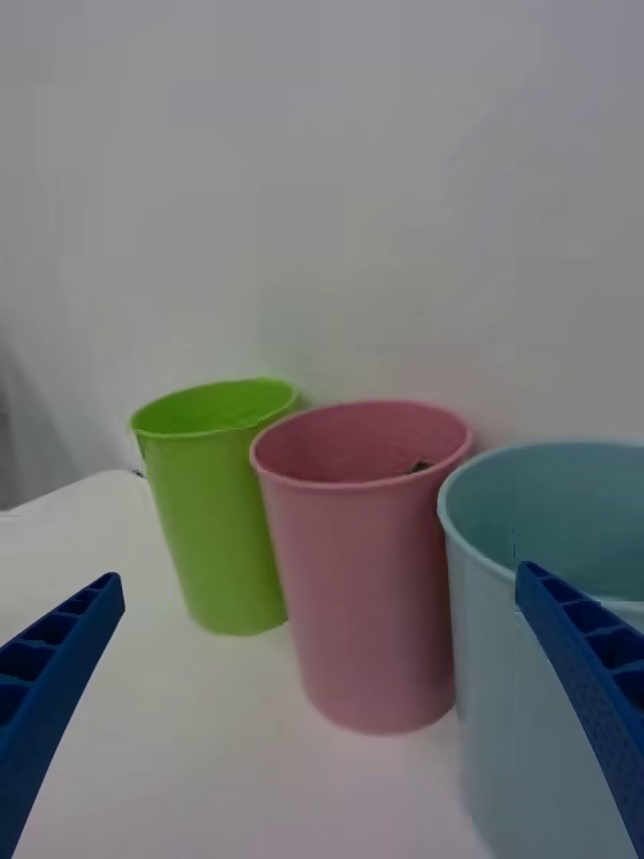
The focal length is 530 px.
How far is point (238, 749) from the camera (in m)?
0.416
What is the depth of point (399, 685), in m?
0.391
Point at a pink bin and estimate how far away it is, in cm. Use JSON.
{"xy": [364, 564], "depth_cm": 35.1}
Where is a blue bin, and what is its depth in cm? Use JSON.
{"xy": [513, 685], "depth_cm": 25.8}
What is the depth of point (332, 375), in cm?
51.9
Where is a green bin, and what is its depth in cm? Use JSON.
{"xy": [216, 503], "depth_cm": 48.0}
